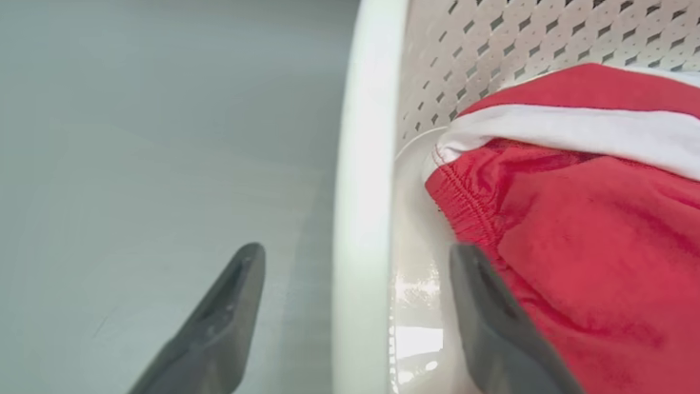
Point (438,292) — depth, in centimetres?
Around 19.4 centimetres.

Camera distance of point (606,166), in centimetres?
Around 17.2 centimetres.

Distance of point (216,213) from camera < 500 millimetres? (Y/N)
Y.

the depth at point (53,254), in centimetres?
Around 23.5 centimetres.

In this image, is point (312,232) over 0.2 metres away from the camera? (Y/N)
Y.

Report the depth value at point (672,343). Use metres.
Around 0.150 metres.

